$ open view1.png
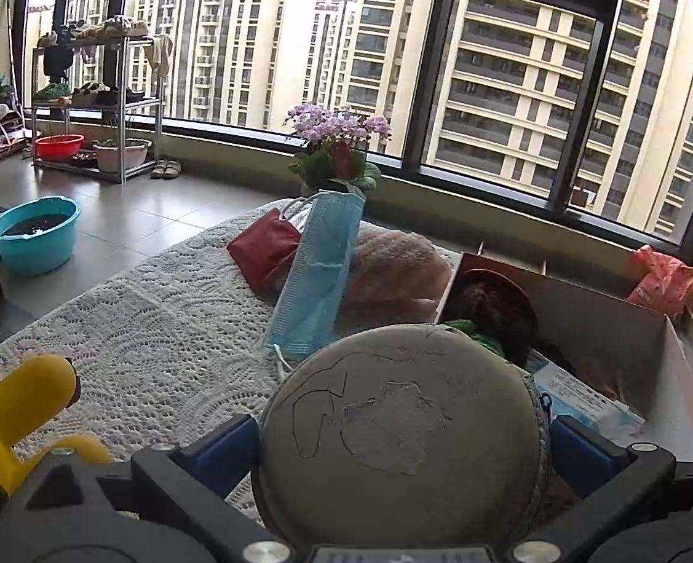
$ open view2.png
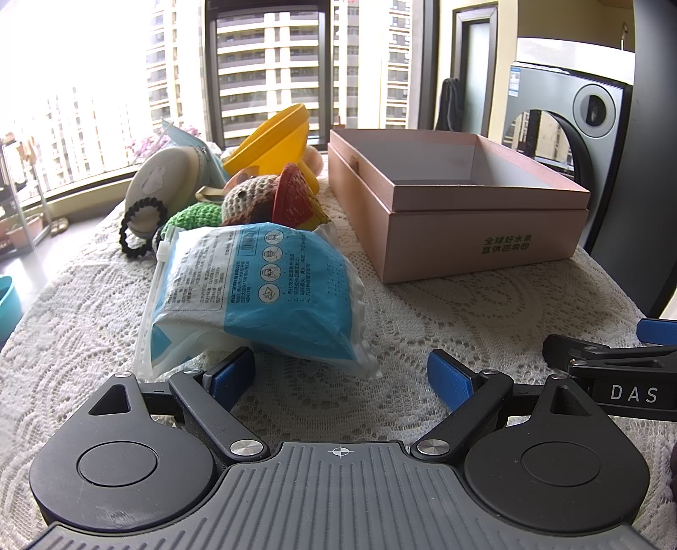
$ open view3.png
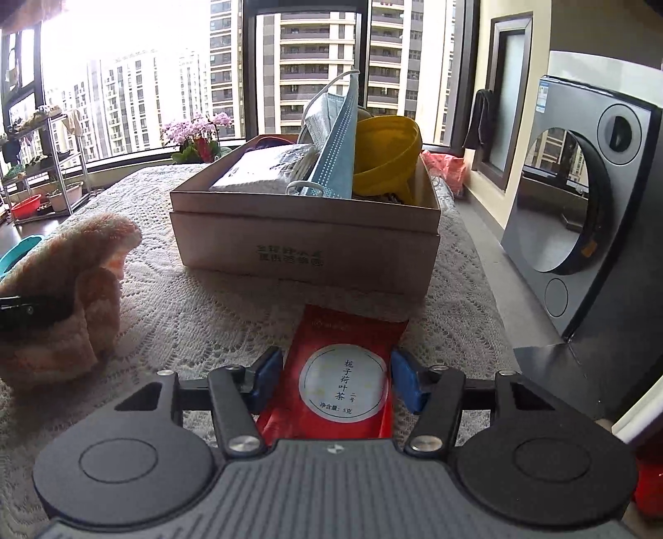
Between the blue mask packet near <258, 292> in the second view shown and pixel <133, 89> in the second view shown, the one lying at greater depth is pixel <133, 89> in the second view shown.
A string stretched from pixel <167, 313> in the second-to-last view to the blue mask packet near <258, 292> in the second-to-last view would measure 4 centimetres.
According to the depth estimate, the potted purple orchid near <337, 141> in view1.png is 170 centimetres from the camera.
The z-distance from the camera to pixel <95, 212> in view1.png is 183 centimetres.
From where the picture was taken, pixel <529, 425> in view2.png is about 6 centimetres away.
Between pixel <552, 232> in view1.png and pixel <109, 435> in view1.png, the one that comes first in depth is pixel <109, 435> in view1.png.
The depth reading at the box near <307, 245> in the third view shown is 21 centimetres.
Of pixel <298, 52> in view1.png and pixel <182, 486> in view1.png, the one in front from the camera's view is pixel <182, 486> in view1.png.
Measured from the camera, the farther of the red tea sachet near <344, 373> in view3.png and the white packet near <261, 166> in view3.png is the white packet.
